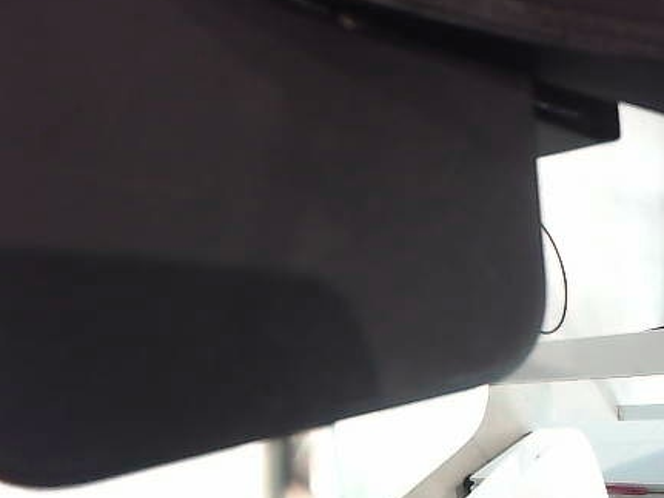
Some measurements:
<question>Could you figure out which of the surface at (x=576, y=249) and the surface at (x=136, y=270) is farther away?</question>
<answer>surface at (x=576, y=249)</answer>
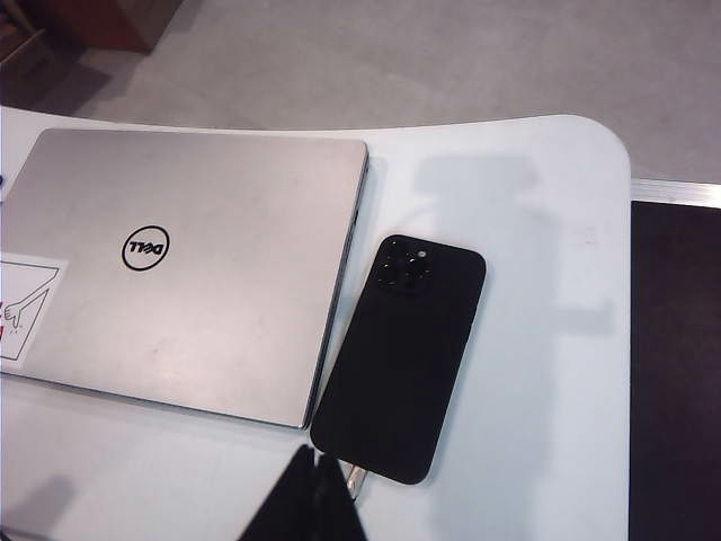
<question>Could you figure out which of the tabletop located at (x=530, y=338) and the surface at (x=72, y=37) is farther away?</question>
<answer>surface at (x=72, y=37)</answer>
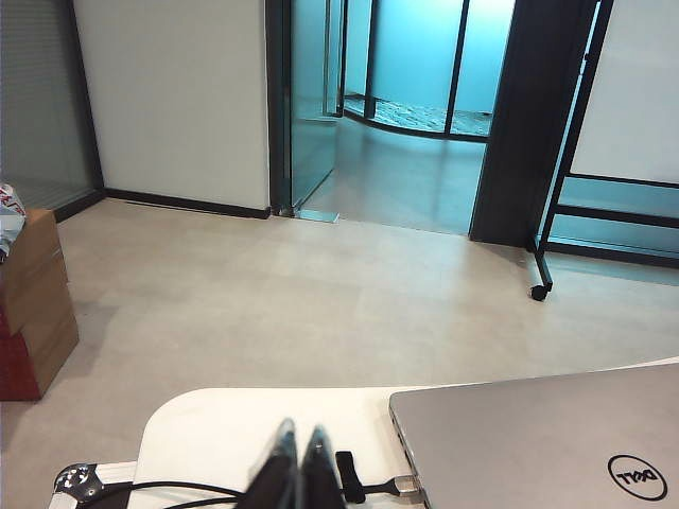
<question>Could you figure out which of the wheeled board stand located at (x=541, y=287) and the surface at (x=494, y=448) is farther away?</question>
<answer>wheeled board stand located at (x=541, y=287)</answer>
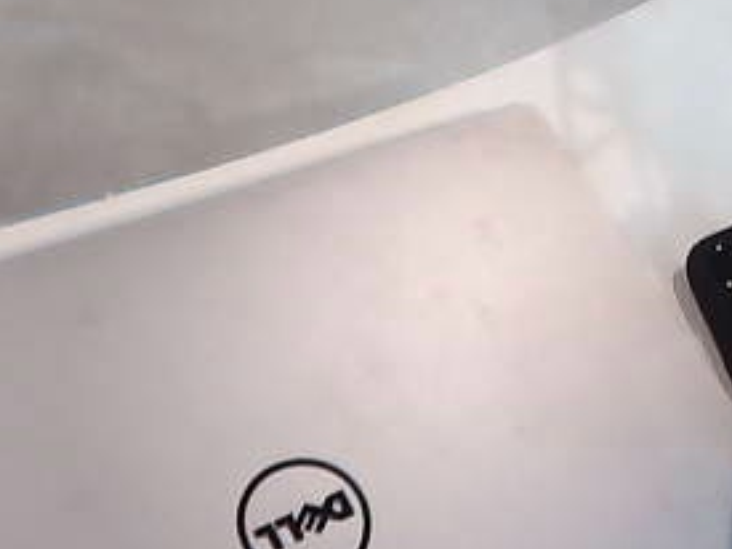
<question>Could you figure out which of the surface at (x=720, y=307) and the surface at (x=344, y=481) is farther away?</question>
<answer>surface at (x=720, y=307)</answer>
